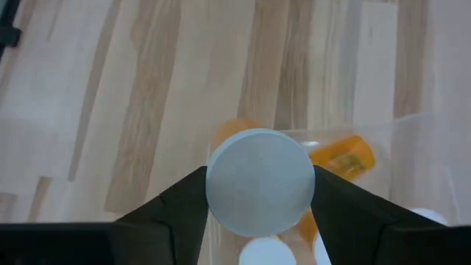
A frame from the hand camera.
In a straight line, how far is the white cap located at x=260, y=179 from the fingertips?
about 14 millimeters
